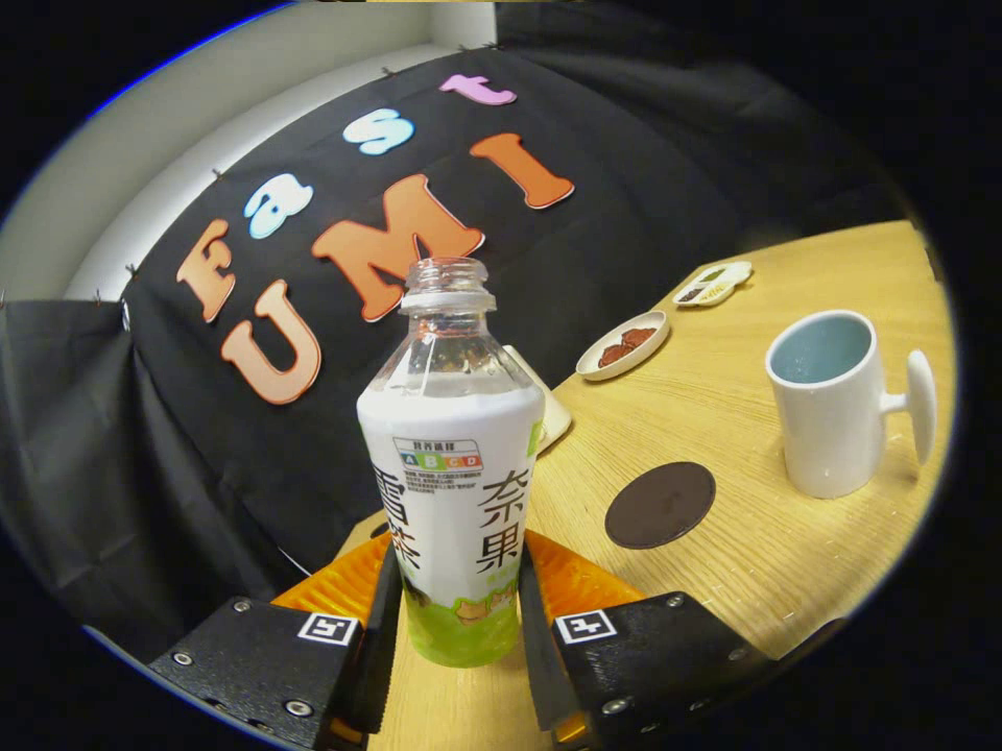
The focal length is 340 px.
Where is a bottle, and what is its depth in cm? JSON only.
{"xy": [451, 469], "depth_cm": 8.5}
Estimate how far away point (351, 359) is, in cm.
74.0
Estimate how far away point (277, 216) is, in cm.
70.5
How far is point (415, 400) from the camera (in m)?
0.083
